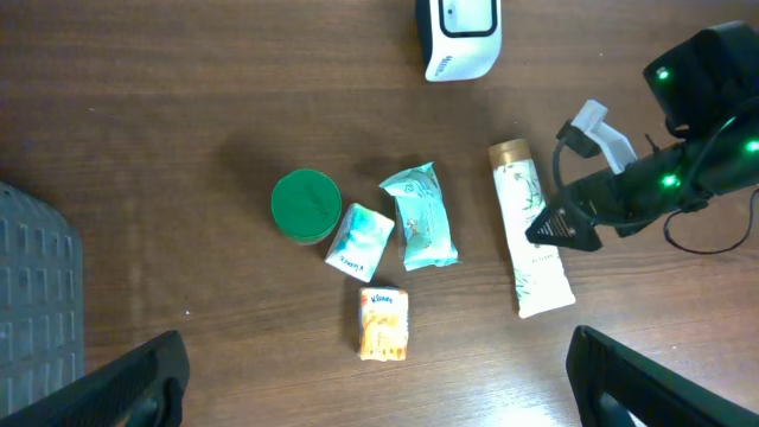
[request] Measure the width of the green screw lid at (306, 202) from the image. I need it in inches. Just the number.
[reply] 2.6
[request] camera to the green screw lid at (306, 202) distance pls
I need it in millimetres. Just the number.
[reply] 362
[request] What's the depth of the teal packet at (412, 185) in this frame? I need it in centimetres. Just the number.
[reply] 41.9
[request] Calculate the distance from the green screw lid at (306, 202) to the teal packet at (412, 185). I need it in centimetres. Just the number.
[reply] 12.0
